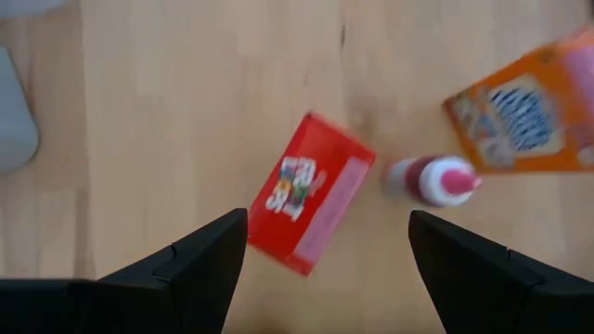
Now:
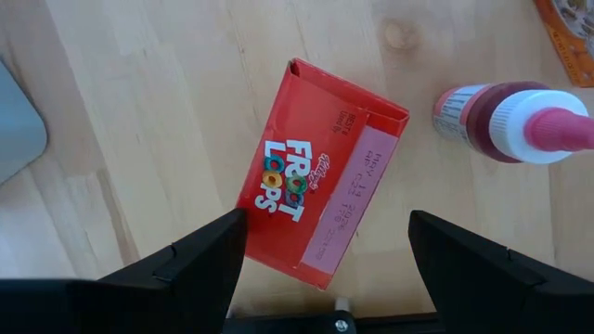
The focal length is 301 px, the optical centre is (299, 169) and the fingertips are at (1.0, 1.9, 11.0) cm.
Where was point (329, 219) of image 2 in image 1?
[317, 217]
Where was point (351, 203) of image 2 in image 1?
[333, 207]
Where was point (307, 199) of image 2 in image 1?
[305, 203]
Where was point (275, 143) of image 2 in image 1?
[290, 160]
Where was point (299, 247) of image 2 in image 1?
[294, 240]
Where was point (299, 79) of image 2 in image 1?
[313, 121]
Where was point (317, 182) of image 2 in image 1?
[315, 191]
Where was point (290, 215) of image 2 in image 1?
[289, 216]
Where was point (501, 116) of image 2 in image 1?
[427, 172]
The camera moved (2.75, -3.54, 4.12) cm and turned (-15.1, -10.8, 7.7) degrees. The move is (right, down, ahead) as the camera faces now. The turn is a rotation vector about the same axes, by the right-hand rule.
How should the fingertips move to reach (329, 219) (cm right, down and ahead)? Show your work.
Same point in image 1: (317, 217)
Lens distortion: small
Without the rotation = (317, 217) rotated by (15.1, 10.8, -7.7) degrees = (376, 131)
Parallax in y = 131 - 219 = -88 px
Pixels from centre = 131 - 169 = -38 px
Depth = (focal length × move down - pixels from centre × move ahead) / parallax = (301 × (-3.54) - (-38) × 4.12) / (-88) = (-1065.54 - (-156.56)) / (-88) = -908.98 / (-88) = 10.3 cm
Right of the camera = (x - centre x) × depth / focal length = (329 - 299) × 10.3 / 301 = 1.0 cm
Down from the camera = (y - centre y) × depth / focal length = (219 - 169) × 10.3 / 301 = 1.7 cm
Offset = (right, down, depth) - fingertips = (1.0, 1.7, 10.3) - (1.0, 1.9, 11.0) = (0.0, -0.2, -0.7) cm
Would closing now pinch that exact spot? yes
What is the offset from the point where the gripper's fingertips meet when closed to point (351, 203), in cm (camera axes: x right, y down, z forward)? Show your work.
Same point in image 1: (333, 207)
Lens distortion: small
Without the rotation = (333, 207) rotated by (15.1, 10.8, -7.7) degrees = (392, 118)
Parallax in y = 118 - 203 = -85 px
Pixels from centre = 118 - 169 = -51 px
Depth = (focal length × move down - pixels from centre × move ahead) / parallax = (301 × (-3.54) - (-51) × 4.12) / (-85) = (-1065.54 - (-210.12)) / (-85) = -855.42 / (-85) = 10.1 cm
Right of the camera = (x - centre x) × depth / focal length = (351 - 299) × 10.1 / 301 = 1.7 cm
Down from the camera = (y - centre y) × depth / focal length = (203 - 169) × 10.1 / 301 = 1.1 cm
Offset = (right, down, depth) - fingertips = (1.7, 1.1, 10.1) - (1.0, 1.9, 11.0) = (0.7, -0.8, -0.9) cm
Would closing now pinch that exact spot? maybe
